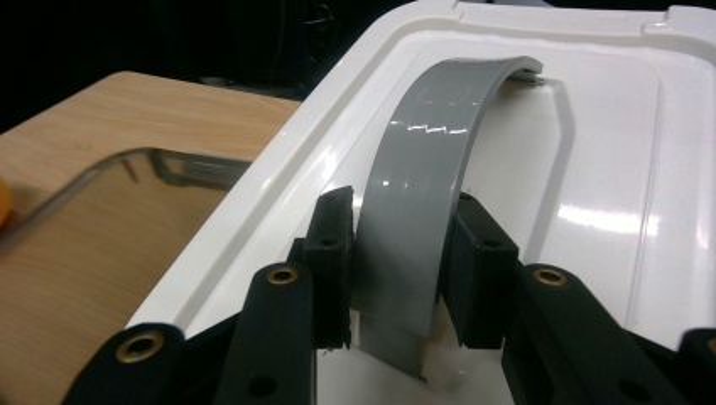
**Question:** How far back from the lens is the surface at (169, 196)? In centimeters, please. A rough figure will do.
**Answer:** 42

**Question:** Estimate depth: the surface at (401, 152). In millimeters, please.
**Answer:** 98

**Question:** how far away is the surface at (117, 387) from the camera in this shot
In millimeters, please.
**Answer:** 49

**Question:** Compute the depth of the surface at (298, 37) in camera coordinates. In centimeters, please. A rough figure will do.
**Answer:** 155

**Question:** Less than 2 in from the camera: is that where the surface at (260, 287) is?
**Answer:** No.

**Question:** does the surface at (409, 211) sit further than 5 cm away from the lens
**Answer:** Yes.

